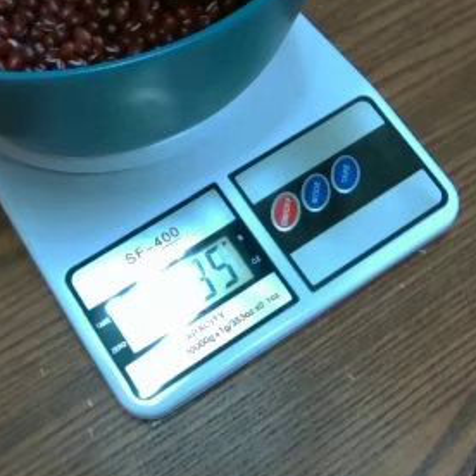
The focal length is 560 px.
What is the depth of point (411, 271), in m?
0.222
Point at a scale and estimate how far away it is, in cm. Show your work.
Location: (207, 235)
Endpoints: (44, 274), (368, 81)
Span in the image = √((368 − 44)² + (274 − 81)²) = 377 px
Real span ≈ 15.1 cm
Depth = focal length × real span ÷ span in the image = 560 × 15.1 ÷ 377 = 22.4 cm
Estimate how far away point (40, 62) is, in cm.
21.0
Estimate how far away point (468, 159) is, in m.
0.238
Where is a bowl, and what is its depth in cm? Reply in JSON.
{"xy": [99, 109], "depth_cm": 15.1}
